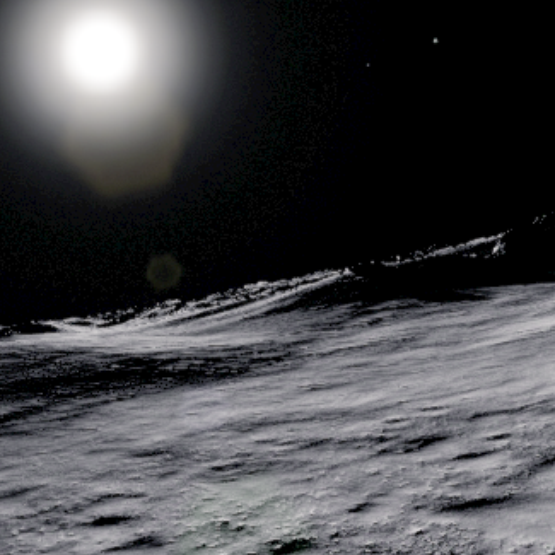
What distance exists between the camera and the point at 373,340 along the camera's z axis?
2245 cm

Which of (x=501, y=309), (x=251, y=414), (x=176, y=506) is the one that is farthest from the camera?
(x=501, y=309)

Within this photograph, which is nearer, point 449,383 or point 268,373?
point 449,383

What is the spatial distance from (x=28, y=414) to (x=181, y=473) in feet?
30.4

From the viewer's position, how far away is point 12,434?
14419mm

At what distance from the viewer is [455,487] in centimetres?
771

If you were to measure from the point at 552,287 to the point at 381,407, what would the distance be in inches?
822

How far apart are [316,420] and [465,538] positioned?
6.34 metres

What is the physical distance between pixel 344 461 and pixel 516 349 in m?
8.81

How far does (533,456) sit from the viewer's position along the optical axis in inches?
328

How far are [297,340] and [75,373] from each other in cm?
991

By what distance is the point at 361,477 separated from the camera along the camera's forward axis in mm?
8584

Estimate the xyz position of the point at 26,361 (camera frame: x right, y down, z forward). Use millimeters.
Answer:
(-12154, 4121, 24446)

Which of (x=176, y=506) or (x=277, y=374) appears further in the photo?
(x=277, y=374)

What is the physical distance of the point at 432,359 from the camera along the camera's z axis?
56.8 feet

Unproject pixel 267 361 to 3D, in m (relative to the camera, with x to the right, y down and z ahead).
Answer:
(-0.52, 3.36, 21.10)

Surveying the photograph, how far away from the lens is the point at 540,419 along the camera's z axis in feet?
32.7

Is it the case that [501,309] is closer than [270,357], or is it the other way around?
[270,357]

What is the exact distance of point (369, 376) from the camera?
16.2m

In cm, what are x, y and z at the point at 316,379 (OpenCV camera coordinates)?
(106, 319, 1662)

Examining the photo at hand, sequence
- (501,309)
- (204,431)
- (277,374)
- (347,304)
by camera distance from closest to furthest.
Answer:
1. (204,431)
2. (277,374)
3. (501,309)
4. (347,304)

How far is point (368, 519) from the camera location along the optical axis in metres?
7.06

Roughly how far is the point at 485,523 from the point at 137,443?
8.18m
